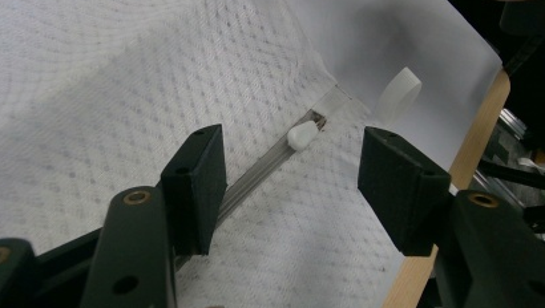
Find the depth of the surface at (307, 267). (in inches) 5 in
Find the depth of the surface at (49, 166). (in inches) 4 in
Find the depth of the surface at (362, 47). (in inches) 8 in
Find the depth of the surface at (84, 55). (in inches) 5 in
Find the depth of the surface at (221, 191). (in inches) 4 in
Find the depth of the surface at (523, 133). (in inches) 54 in
